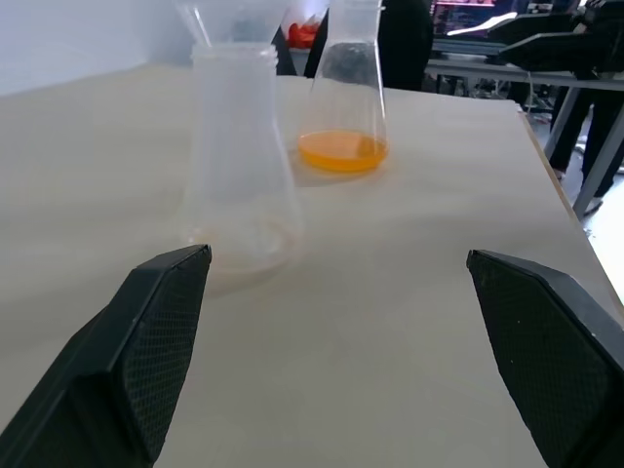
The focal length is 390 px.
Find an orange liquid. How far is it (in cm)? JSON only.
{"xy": [326, 155], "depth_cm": 38.1}
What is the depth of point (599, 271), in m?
0.285
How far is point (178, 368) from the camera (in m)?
0.079
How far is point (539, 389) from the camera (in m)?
0.072
